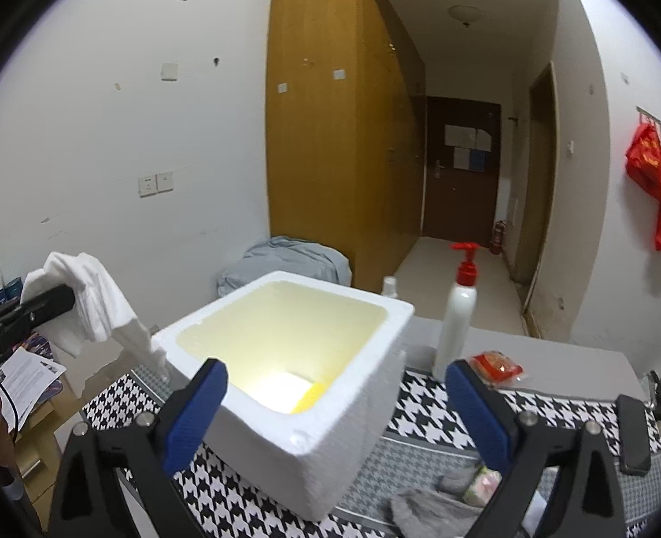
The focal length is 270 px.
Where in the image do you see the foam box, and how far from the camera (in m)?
[291, 372], 0.330 m

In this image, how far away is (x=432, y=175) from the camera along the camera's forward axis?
3420mm

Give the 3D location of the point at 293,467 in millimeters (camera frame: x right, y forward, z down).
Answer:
(-21, 115, 106)

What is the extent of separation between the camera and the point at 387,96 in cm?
159.6

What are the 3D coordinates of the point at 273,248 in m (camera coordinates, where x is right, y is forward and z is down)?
(-0.349, 1.624, -0.129)

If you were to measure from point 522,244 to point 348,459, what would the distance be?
2840mm

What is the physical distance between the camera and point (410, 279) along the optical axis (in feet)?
8.01

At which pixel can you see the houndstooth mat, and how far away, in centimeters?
[423, 408], 30.5 centimeters

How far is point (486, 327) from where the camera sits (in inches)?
66.61

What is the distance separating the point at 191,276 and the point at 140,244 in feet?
1.10

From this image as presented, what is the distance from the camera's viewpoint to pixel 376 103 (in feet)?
4.74

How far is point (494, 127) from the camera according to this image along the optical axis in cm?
274.5

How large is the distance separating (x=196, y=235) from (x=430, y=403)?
4.055 ft

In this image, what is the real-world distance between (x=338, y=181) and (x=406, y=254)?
1821 mm

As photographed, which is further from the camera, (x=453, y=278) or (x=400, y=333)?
(x=453, y=278)

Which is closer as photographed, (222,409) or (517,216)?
(222,409)

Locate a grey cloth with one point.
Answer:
[428,509]

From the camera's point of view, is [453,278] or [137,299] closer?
[137,299]

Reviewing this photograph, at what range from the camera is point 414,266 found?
2739 mm

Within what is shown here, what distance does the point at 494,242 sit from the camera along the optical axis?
3121mm
